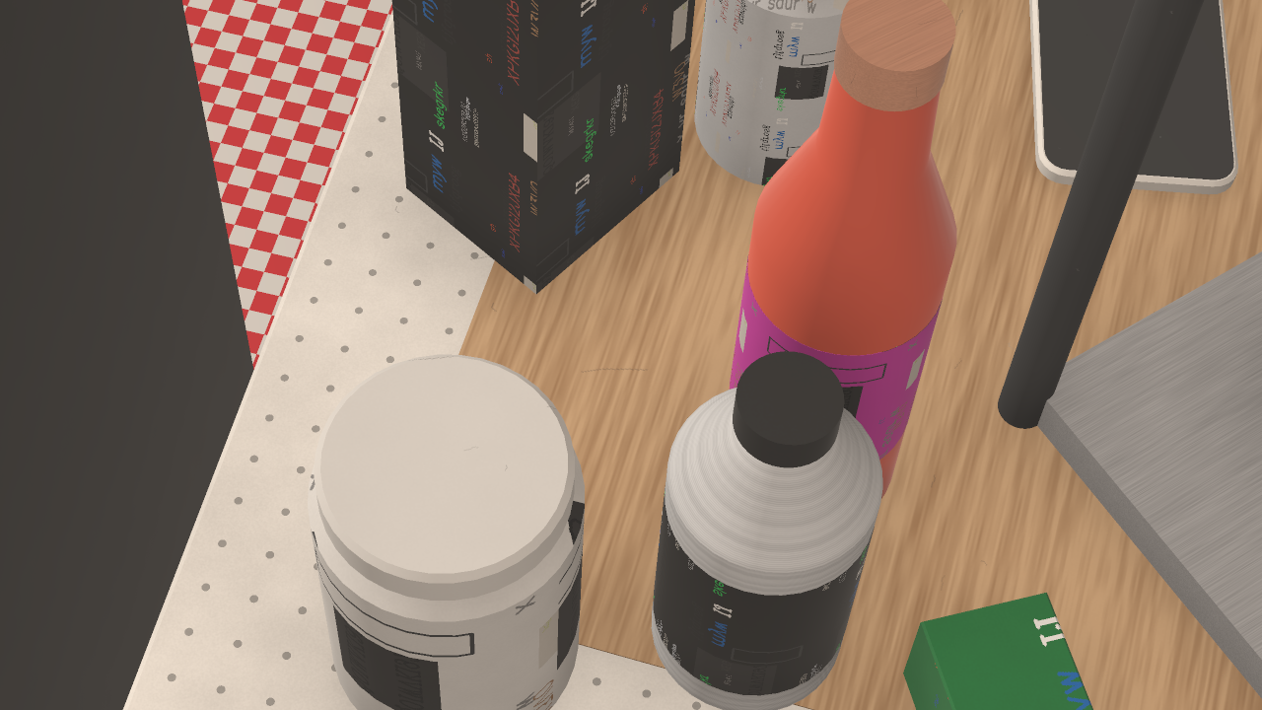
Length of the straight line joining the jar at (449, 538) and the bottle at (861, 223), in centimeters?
14.4cm
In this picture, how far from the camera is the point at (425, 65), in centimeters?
77.8cm
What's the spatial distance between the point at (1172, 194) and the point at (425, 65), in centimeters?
28.7cm
